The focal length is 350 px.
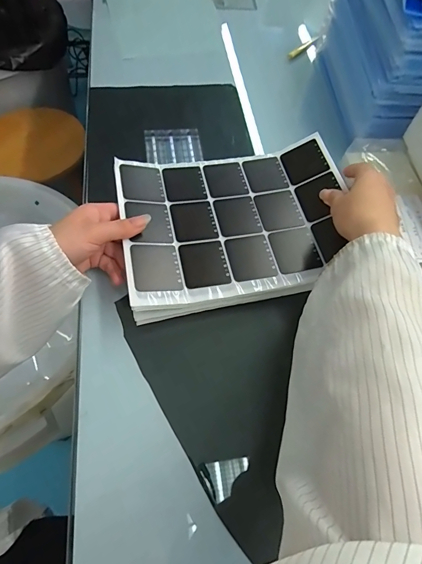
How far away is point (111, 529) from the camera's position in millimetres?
337

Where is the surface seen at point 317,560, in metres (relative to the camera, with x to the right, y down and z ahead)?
(0.044, 0.116, 0.143)

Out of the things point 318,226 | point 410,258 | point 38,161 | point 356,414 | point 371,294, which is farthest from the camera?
point 38,161

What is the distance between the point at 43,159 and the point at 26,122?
10.7 cm

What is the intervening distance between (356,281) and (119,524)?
32.4 centimetres

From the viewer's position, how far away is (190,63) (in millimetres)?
1147

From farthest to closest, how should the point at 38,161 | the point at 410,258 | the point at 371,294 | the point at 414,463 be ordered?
the point at 38,161 > the point at 410,258 > the point at 371,294 > the point at 414,463

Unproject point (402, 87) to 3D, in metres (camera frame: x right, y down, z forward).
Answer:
(0.228, -0.231, 0.410)

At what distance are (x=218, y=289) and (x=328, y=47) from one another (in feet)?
1.771

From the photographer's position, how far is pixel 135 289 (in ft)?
1.111

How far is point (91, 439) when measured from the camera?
0.342 m

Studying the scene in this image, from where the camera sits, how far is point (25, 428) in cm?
51.0

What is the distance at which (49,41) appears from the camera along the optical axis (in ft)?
3.055

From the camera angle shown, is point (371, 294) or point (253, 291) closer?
point (371, 294)

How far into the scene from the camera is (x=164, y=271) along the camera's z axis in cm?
36.2

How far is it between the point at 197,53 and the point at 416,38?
3.136 ft

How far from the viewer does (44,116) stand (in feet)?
3.174

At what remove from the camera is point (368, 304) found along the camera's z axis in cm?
23.5

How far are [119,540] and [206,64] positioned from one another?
129.9 cm

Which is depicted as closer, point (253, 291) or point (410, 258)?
point (410, 258)

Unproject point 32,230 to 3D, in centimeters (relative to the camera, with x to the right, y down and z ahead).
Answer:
(-16.7, -4.8, 32.3)

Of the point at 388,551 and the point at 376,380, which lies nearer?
the point at 388,551

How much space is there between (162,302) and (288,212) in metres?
0.189
